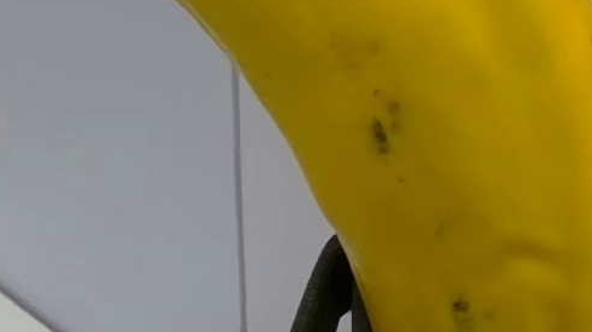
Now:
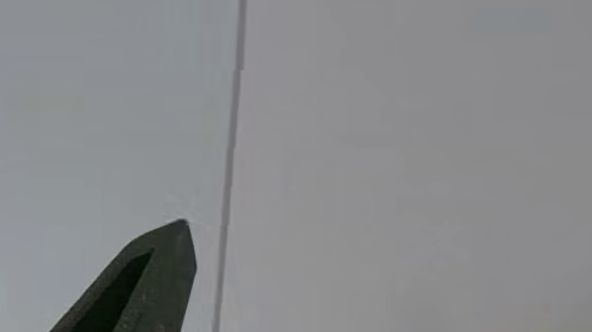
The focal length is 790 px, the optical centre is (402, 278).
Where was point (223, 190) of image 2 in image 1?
[231, 121]
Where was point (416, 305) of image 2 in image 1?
hidden
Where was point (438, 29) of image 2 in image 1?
out of view
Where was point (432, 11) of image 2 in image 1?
out of view
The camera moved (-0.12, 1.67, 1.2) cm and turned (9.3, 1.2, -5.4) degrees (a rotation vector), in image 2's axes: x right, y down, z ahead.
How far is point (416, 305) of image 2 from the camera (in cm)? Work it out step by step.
Same point in image 1: hidden, so can't triangulate
Estimated depth ~ 26.4 cm
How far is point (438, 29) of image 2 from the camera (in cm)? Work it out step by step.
Same point in image 1: out of view, so can't triangulate
Estimated depth ~ 23.0 cm
